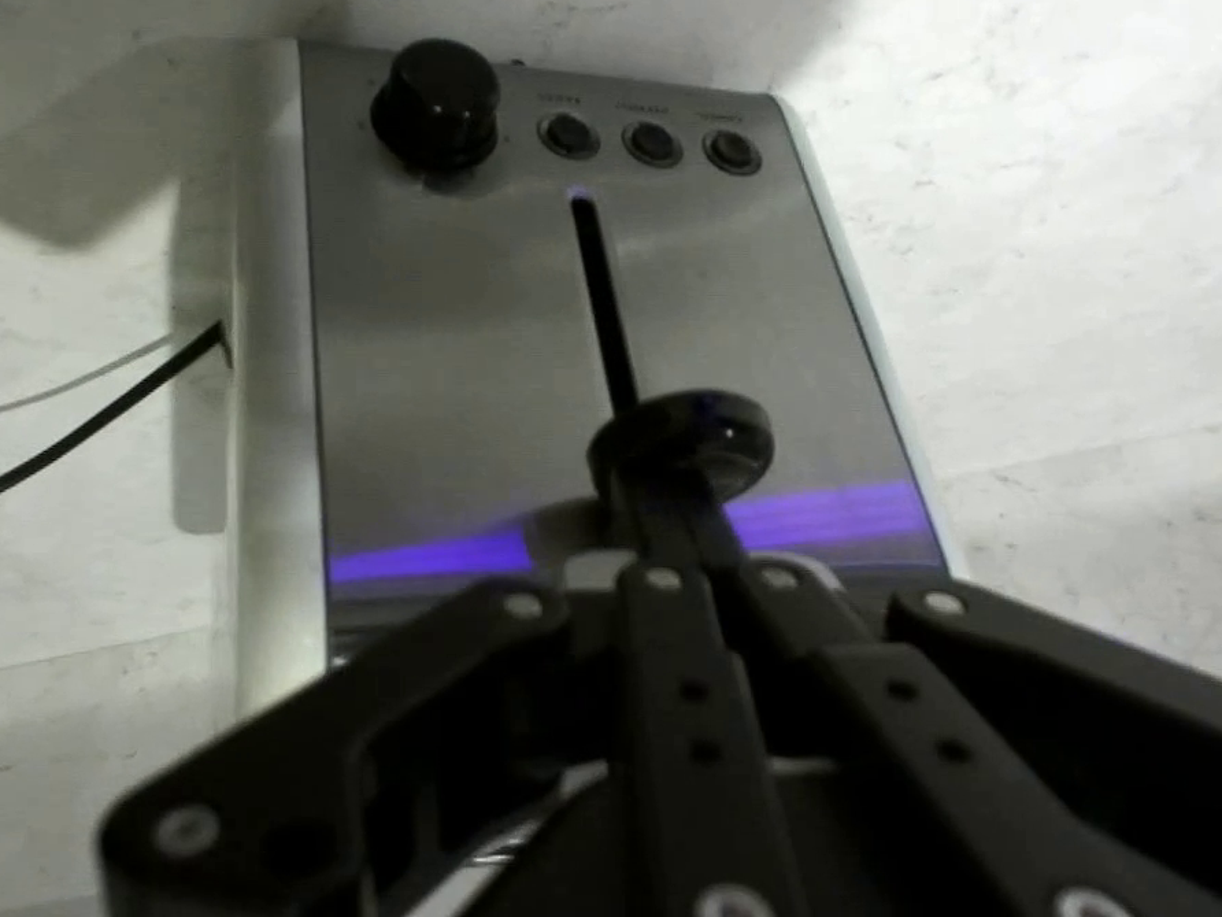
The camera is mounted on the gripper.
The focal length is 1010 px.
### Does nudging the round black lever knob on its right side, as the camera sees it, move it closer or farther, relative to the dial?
closer

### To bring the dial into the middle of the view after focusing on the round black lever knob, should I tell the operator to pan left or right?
left

